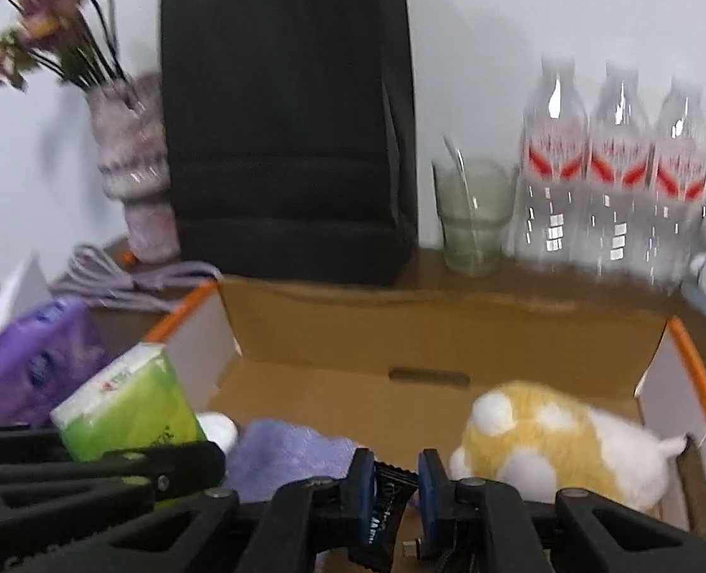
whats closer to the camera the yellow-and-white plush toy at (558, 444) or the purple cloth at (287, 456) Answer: When the yellow-and-white plush toy at (558, 444) and the purple cloth at (287, 456) are compared by distance to the camera, the closer is the yellow-and-white plush toy.
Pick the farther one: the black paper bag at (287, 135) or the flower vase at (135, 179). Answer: Between the black paper bag at (287, 135) and the flower vase at (135, 179), the object deeper in the scene is the flower vase.
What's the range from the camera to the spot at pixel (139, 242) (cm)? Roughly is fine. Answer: The depth of the spot at pixel (139, 242) is 56 cm.
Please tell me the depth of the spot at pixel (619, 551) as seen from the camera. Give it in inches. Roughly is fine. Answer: From the viewpoint of this photo, the spot at pixel (619, 551) is 2 in away.
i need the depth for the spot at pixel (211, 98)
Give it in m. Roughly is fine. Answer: In this image, the depth of the spot at pixel (211, 98) is roughly 0.42 m.
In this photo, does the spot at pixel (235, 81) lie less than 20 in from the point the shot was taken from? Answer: yes
